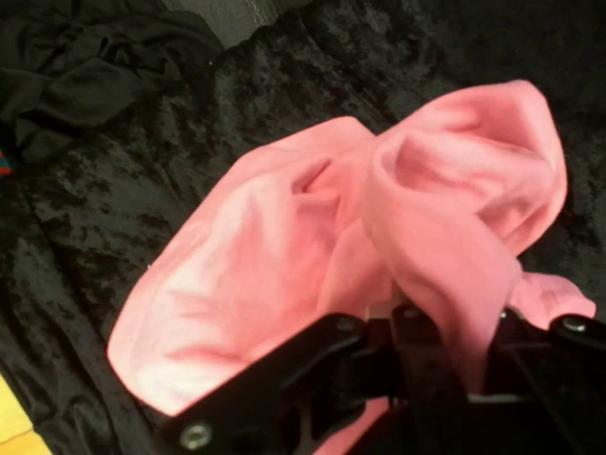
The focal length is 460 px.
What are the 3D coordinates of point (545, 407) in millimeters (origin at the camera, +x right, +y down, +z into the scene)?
(44, 33, 81)

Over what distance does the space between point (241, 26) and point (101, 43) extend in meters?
0.338

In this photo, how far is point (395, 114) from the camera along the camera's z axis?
238 mm

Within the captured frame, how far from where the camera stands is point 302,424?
0.106m

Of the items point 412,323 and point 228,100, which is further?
point 228,100

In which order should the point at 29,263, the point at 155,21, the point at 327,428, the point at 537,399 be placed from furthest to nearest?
the point at 155,21, the point at 29,263, the point at 327,428, the point at 537,399

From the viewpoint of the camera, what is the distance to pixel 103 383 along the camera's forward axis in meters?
0.304

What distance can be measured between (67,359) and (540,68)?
0.321 metres

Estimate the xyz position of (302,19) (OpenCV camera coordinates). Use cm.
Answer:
(0.0, -10.7, 24.0)

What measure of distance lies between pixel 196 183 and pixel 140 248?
0.175 ft

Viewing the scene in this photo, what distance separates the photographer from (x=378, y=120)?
0.788 ft

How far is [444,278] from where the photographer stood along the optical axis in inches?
4.85

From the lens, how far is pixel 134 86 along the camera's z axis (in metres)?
1.153

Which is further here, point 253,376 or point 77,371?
point 77,371

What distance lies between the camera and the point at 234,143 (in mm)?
260

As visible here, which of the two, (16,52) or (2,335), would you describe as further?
(16,52)

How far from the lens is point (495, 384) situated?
10.8 cm

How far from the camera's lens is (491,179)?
150 mm

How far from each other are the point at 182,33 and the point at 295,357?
1.156 m

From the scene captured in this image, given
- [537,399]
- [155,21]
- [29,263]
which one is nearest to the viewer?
[537,399]

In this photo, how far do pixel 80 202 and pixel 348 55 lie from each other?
178 mm

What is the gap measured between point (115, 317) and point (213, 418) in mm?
227

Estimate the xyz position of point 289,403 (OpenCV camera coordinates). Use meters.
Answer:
(-0.003, 0.037, 0.098)
